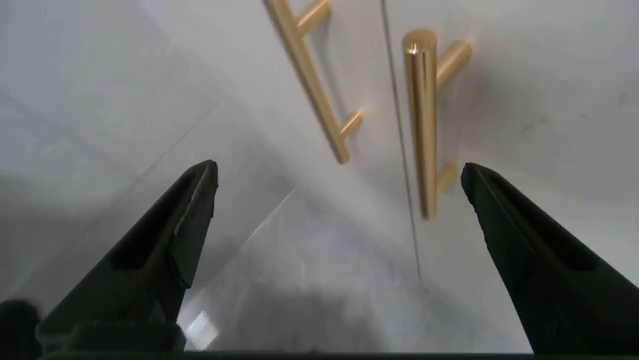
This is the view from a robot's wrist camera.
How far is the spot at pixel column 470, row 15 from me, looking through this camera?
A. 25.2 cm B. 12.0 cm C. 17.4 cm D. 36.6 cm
B
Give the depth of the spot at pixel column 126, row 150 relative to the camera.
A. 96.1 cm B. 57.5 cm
B
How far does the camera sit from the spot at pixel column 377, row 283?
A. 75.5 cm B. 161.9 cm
A
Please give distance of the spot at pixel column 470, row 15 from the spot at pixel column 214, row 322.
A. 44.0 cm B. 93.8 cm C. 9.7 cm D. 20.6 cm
B
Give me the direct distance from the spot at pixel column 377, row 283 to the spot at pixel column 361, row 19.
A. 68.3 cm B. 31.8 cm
A
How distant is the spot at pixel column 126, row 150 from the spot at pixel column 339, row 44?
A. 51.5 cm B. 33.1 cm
A
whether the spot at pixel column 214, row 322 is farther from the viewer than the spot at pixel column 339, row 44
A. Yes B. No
A
